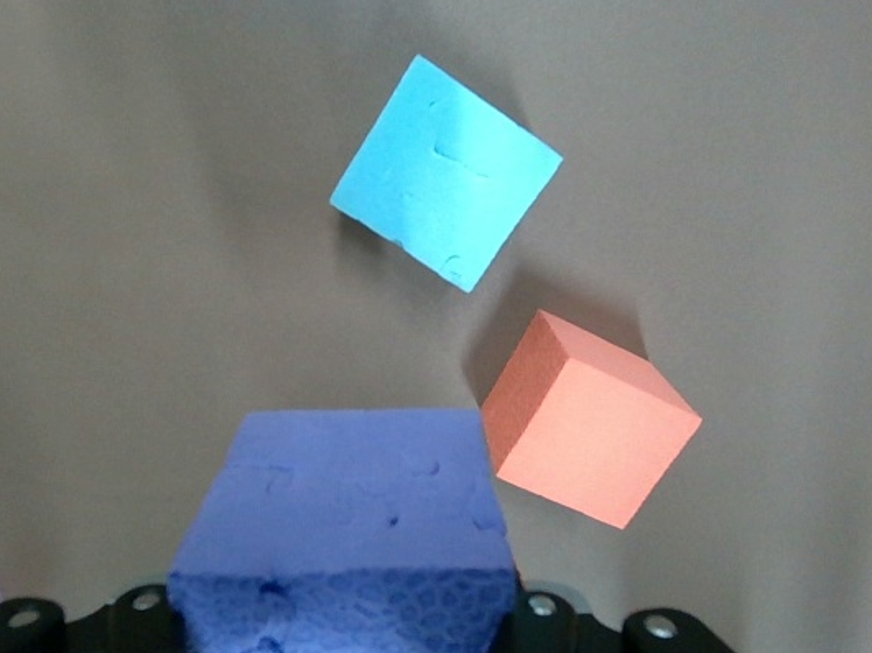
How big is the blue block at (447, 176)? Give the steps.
True span ≈ 5.9 cm
Opposite edges: (374, 128), (515, 222)
Apparent span = √((515 - 374)² + (222 - 128)²) = 169 px
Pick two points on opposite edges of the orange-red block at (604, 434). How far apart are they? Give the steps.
True span ≈ 8.2 cm
Opposite edges: (497, 381), (668, 466)
Apparent span = √((668 - 497)² + (466 - 381)²) = 191 px
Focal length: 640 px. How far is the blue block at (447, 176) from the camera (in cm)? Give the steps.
Depth = focal length · true span / apparent span = 640 · 5.9 / 169 = 22.3 cm
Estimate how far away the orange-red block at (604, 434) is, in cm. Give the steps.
Depth = focal length · true span / apparent span = 640 · 8.2 / 191 = 27.5 cm
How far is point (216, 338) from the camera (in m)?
0.307
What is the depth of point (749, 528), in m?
0.337
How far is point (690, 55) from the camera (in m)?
0.261
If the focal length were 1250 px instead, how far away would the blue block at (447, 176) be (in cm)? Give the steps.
Depth = focal length · true span / apparent span = 1250 · 5.9 / 169 = 43.6 cm
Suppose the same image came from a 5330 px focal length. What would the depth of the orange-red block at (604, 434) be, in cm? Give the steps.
Depth = focal length · true span / apparent span = 5330 · 8.2 / 191 = 228.8 cm
